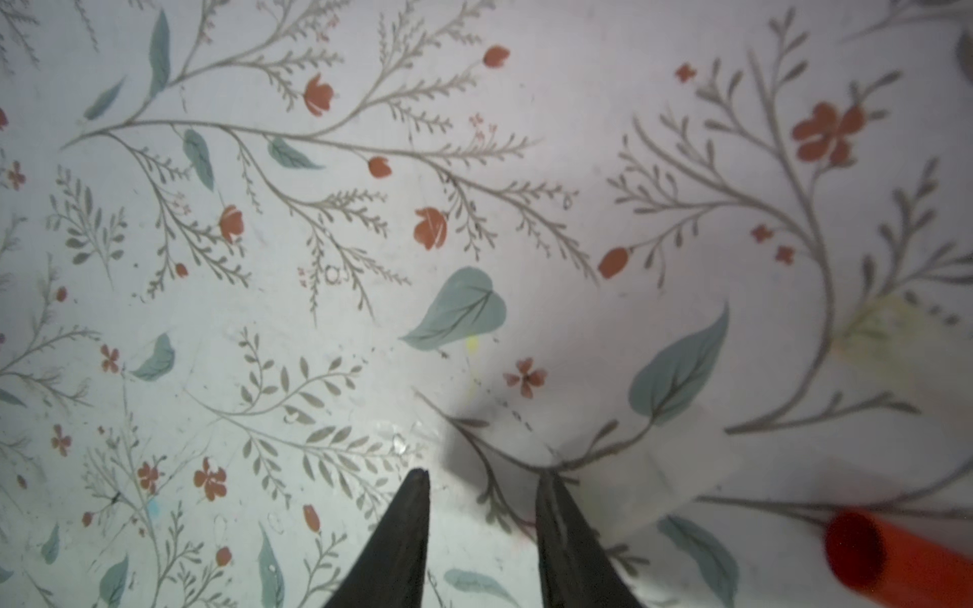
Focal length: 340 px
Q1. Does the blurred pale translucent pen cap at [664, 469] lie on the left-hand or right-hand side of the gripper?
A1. right

